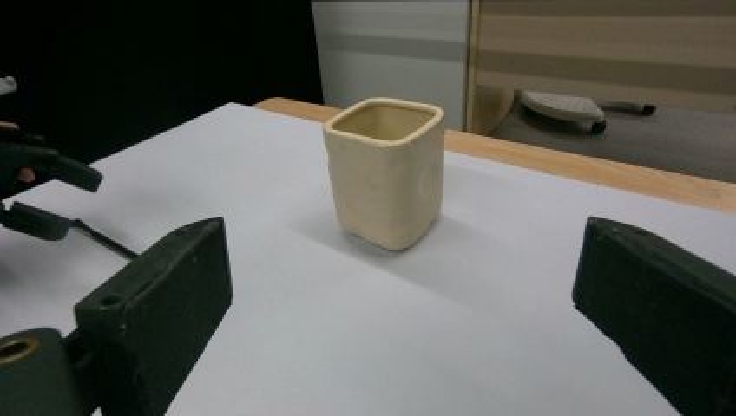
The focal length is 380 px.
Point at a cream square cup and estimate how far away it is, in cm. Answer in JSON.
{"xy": [405, 123], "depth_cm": 33.6}
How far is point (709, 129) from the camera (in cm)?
167.4
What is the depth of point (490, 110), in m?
1.75
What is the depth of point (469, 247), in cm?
32.7
